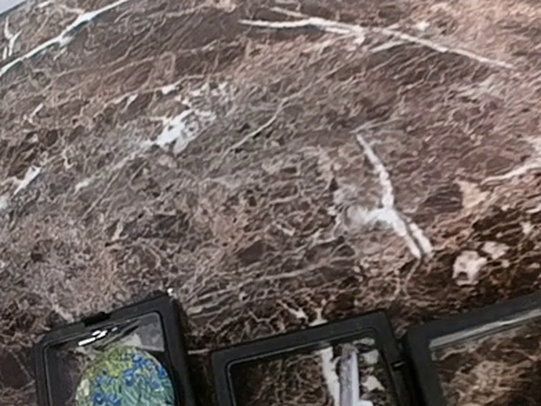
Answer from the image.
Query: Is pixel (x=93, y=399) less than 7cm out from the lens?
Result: No.
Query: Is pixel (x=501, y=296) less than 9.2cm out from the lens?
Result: No.
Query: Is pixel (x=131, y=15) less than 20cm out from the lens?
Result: No.
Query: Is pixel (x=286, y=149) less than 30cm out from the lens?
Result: Yes.
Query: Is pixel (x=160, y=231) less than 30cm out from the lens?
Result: Yes.
